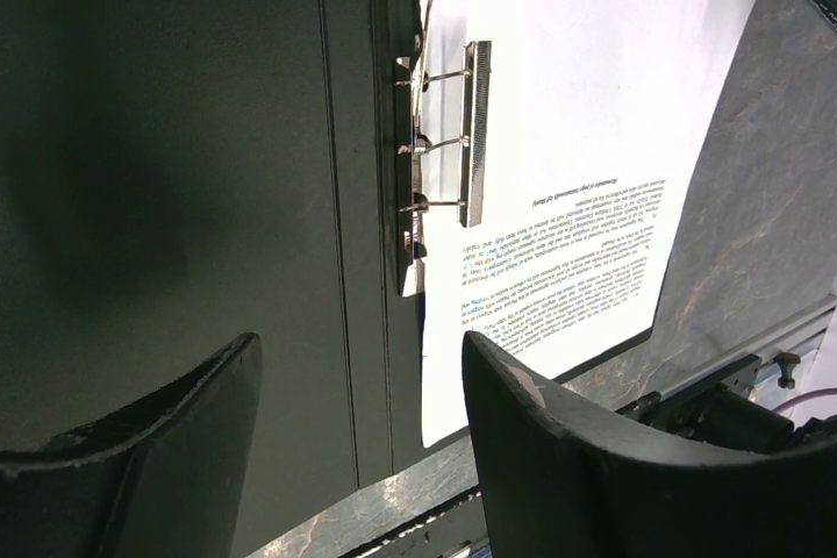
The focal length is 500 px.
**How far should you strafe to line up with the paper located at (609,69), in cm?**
right 12.4

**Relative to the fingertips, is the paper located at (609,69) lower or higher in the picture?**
higher

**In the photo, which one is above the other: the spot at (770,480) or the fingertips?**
the fingertips

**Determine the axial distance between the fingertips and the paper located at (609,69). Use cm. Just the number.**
15.8

